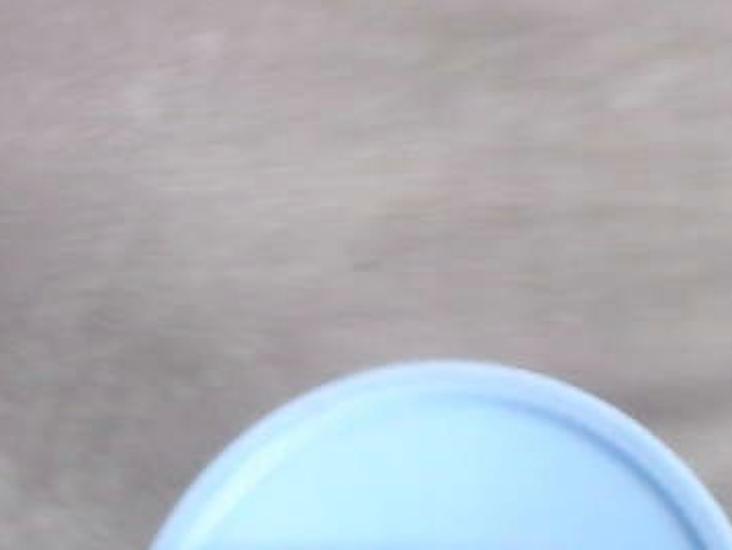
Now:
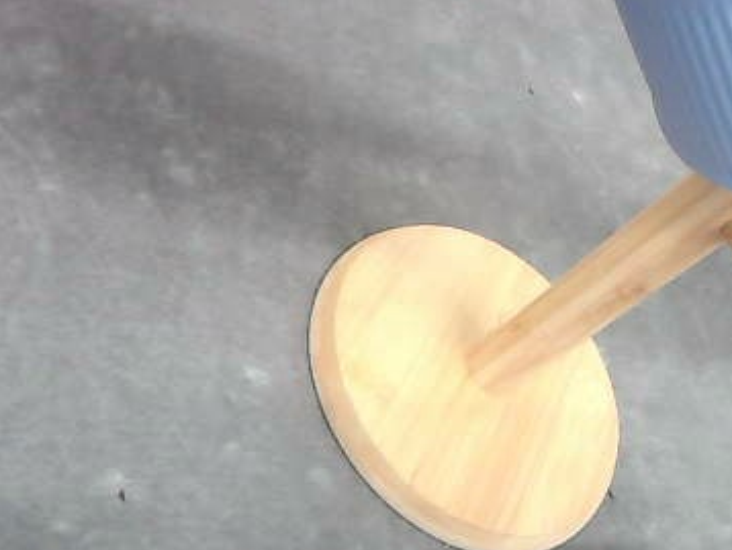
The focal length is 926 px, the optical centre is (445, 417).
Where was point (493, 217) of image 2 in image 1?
out of view
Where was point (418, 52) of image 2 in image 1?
[724, 235]
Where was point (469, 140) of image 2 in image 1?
out of view
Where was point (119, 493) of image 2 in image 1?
out of view
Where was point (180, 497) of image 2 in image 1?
out of view
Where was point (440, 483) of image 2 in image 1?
out of view
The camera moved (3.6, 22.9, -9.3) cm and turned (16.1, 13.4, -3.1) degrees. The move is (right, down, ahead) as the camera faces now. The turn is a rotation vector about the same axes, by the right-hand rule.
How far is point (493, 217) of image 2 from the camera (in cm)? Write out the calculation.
Same point in image 1: out of view, so can't triangulate
Depth ≈ 46.0 cm
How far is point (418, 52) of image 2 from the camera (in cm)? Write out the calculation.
Same point in image 1: (724, 235)
Lens distortion: small
With the camera's turn undone = (724, 235) rotated by (-16.1, -13.4, 3.1) degrees = (498, 510)
Parallax in y = 510 - 52 = 458 px
Pixels from centre = 510 - 417 = 93 px
Depth = (focal length × move down - pixels from centre × move ahead) / parallax = (926 × 22.9 - 93 × (-9.3)) / 458 = (21205.4 - (-864.9)) / 458 = 22070.3 / 458 = 48.2 cm
